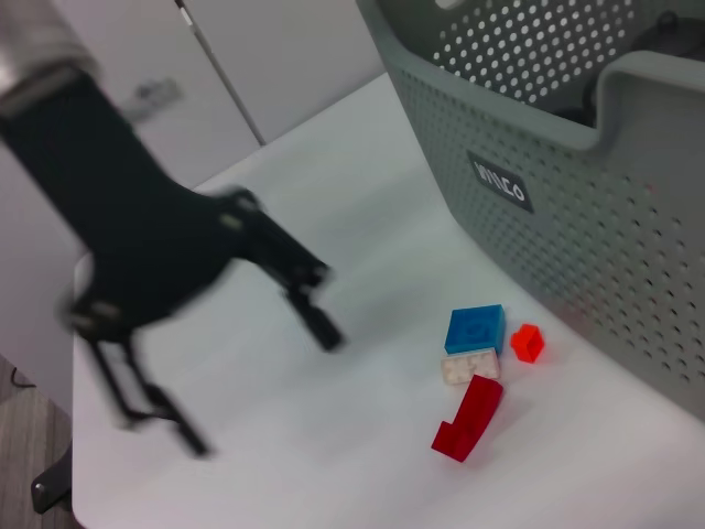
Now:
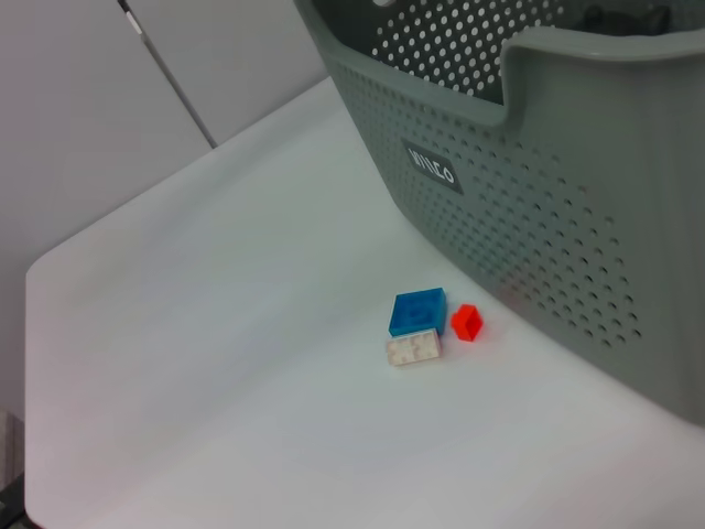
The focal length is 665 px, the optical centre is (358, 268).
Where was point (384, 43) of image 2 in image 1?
[447, 47]
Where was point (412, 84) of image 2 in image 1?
[485, 98]
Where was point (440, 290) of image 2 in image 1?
[498, 307]
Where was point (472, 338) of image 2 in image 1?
[532, 360]
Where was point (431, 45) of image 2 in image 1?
[494, 50]
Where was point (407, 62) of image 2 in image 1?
[468, 66]
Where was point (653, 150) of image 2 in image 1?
out of view
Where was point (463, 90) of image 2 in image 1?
[525, 97]
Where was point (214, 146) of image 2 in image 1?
[262, 143]
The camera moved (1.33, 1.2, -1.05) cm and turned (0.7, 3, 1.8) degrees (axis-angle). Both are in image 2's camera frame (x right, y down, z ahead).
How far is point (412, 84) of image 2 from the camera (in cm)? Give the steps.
Same point in image 1: (485, 98)
Lens distortion: small
Without the rotation = (485, 98) rotated by (-0.7, -3, -1.8) degrees = (444, 105)
Disparity in x = 444 - 412 = 32 px
Pixels from centre = 444 - 358 = 86 px
Depth = (focal length · move right - pixels from centre · move ahead) / disparity = (665 · 1.33 - 86 · (-1.05)) / 32 = (884.45 - (-90.3)) / 32 = 974.75 / 32 = 30.5 cm
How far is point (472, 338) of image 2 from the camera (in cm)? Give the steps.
Same point in image 1: (532, 360)
Lens distortion: small
Without the rotation = (532, 360) rotated by (-0.7, -3, -1.8) degrees = (498, 362)
Disparity in x = 498 - 472 = 26 px
Pixels from centre = 498 - 358 = 140 px
Depth = (focal length · move right - pixels from centre · move ahead) / disparity = (665 · 1.33 - 140 · (-1.05)) / 26 = (884.45 - (-147)) / 26 = 1031.45 / 26 = 39.7 cm
